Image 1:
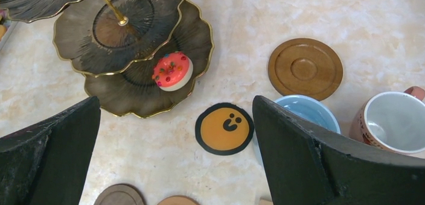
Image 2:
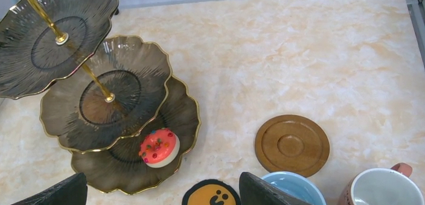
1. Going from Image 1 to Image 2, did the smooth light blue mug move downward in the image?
Yes.
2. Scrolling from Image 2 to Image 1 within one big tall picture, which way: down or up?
Down.
